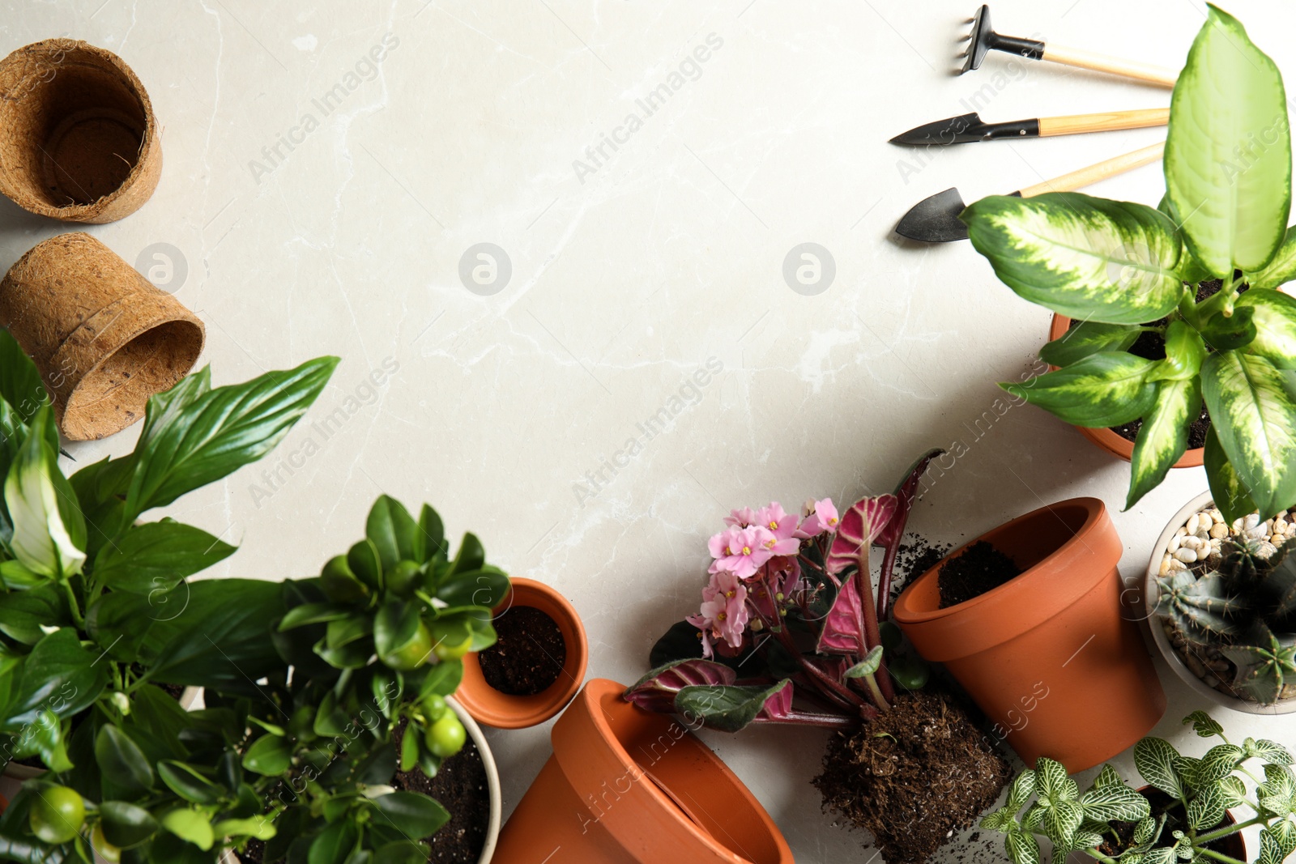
- From the image, estimate how long the terracotta pot near 1047,640 really is. Give it in centimetres.
- 15.3 centimetres.
- How wide must the gripper open to fit around the variegated green leaf near 1081,254 in centimetres?
- 5.8 centimetres.
- What depth does the camera see the gardening trowel near 950,201 at in centimetres?
- 81.0 centimetres.
